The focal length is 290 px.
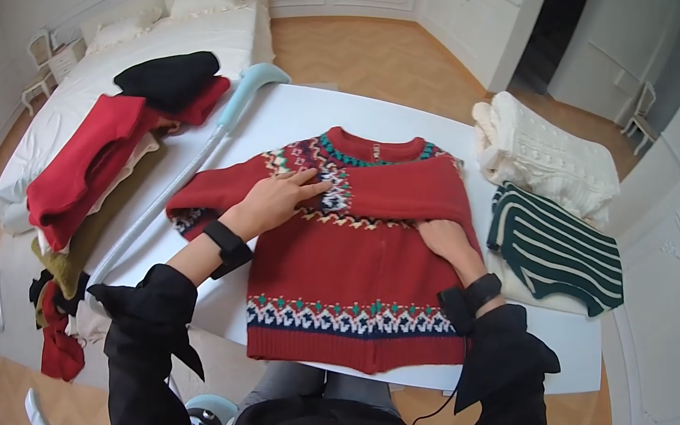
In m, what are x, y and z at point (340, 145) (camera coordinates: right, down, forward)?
(0.001, -0.125, 0.524)

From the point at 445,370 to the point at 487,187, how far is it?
36.7 cm

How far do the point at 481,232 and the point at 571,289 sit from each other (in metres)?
0.21

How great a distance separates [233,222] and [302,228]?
12.5cm

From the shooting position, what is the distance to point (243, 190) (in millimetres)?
441

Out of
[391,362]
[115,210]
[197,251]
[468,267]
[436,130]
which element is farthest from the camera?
[436,130]

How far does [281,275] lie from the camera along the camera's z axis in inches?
15.36

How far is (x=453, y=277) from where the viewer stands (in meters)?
0.41

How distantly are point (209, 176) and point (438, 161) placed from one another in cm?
41.1

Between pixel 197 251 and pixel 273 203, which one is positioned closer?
pixel 197 251

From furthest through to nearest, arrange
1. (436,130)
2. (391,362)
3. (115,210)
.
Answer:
1. (436,130)
2. (115,210)
3. (391,362)

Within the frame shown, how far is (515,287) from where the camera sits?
15.29 inches

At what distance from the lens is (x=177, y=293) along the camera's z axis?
0.935ft

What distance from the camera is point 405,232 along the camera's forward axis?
443 millimetres

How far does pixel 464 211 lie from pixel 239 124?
1.567 ft

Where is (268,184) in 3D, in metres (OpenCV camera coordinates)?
(-0.100, -0.040, 0.396)

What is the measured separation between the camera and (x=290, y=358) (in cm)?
33.1

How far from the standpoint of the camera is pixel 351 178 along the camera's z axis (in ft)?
1.59

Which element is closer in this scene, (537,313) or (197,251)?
(197,251)

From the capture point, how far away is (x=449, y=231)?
0.42 m

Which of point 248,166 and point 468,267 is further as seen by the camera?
point 248,166

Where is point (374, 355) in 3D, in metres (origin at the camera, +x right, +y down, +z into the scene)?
(0.045, 0.185, 0.338)

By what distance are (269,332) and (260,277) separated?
8.1cm
